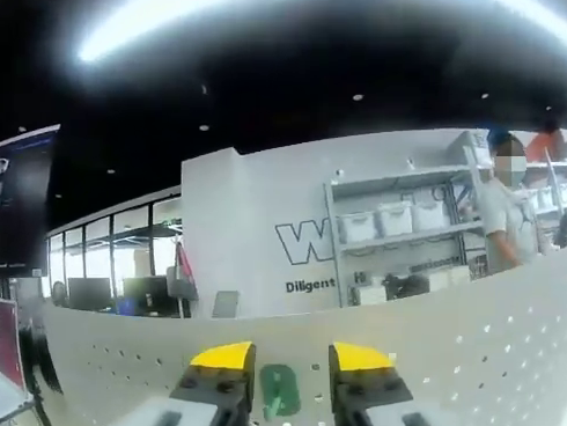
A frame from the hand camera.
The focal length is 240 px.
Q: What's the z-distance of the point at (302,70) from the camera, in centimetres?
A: 191.9 centimetres
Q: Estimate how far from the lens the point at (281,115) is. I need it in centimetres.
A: 248.6 centimetres
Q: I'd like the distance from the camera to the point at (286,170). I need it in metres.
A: 2.874 metres
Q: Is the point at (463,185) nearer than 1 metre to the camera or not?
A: no
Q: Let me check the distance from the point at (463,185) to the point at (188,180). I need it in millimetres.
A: 3303 millimetres
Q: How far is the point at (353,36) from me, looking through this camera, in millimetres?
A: 1558 millimetres
